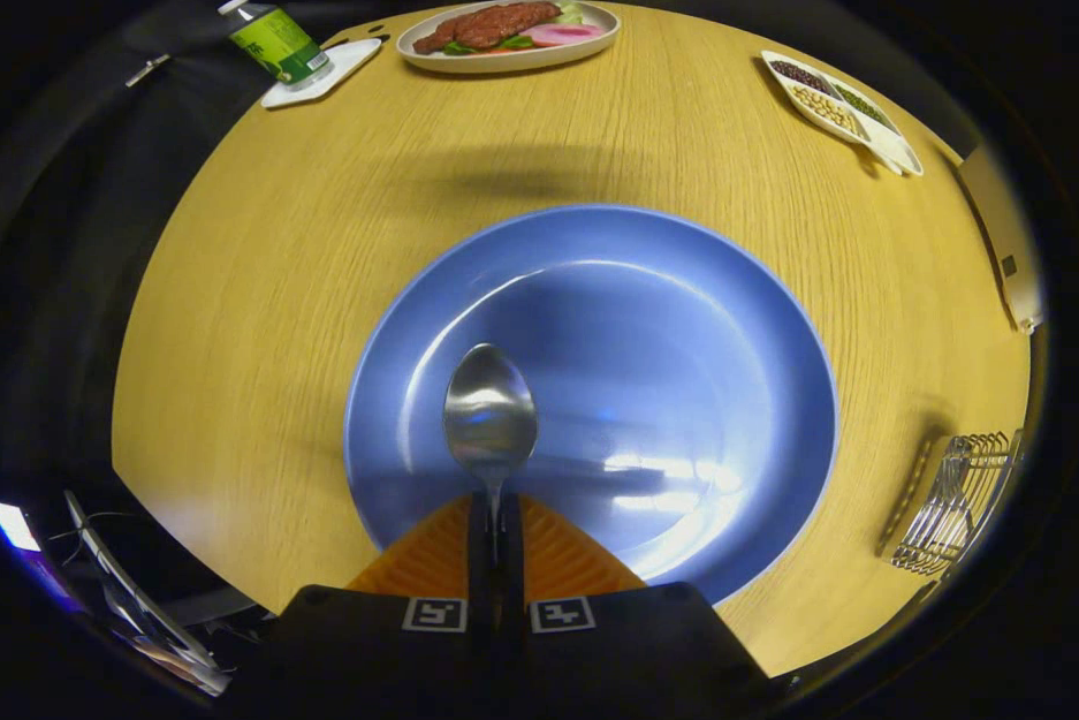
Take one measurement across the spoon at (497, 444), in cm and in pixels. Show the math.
Real span ≈ 3.7 cm
Edge pixels: (456, 460), (537, 430)
Span in the image = √((537 - 456)² + (460 - 430)²) = 86 px
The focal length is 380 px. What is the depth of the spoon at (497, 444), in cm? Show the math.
Depth = focal length · real span / span in the image = 380 · 3.7 / 86 = 16.3 cm
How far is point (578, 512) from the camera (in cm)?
15.1
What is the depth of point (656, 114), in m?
0.189
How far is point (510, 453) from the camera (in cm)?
15.3
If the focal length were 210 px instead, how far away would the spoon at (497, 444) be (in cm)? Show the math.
Depth = focal length · real span / span in the image = 210 · 3.7 / 86 = 9.0 cm
